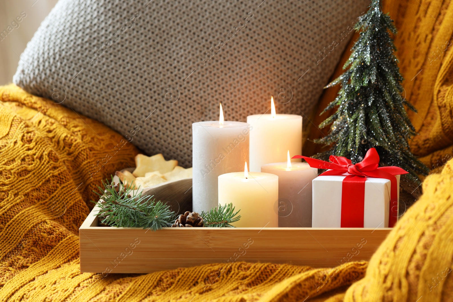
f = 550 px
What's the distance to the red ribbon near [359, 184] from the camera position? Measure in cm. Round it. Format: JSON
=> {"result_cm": 65}
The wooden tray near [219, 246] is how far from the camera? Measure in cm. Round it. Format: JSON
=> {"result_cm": 64}
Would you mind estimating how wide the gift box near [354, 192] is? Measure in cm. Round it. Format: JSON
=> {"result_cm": 10}
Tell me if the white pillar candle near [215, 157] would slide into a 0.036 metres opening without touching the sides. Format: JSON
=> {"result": false}
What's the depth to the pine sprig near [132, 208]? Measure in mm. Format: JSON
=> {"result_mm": 639}
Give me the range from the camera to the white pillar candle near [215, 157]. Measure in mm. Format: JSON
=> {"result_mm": 727}
